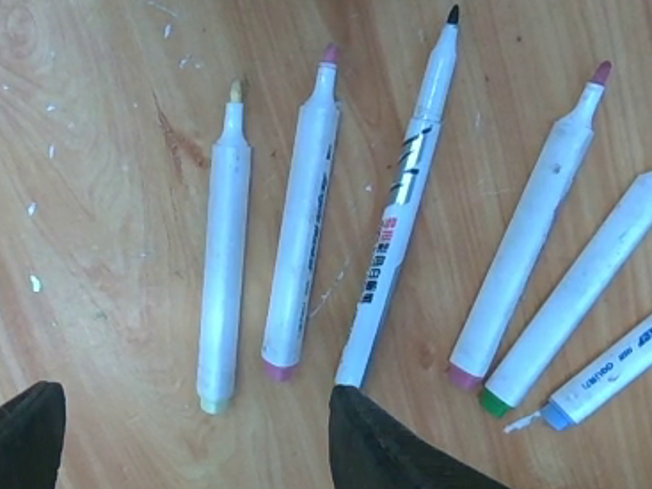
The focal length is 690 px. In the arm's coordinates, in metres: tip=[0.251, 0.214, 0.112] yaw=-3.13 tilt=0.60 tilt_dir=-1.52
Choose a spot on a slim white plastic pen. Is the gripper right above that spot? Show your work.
Slim white plastic pen: at (226, 214)
Where the gripper would land: (211, 300)
Offset right in the picture ≈ 0.005 m
Offset up in the picture ≈ 0.029 m
Picture right, in the arm's axes = (cos(yaw), sin(yaw)) = (cos(-3.13), sin(-3.13)) = (-1.000, -0.012)
Picture up, in the arm's axes = (-sin(yaw), cos(yaw)) = (0.012, -1.000)
Move = offset right × picture right + offset up × picture up = 0.005 × (-1.000, -0.012) + 0.029 × (0.012, -1.000) = (-0.005, -0.029) m
New position = tip + move = (0.251, 0.214) + (-0.005, -0.029) = (0.246, 0.185) m
Distance to move = √((-0.005)² + (-0.029)²) = 0.029 m
Lined up (within 0.02 m)? 0.029 ≥ 0.02, so no
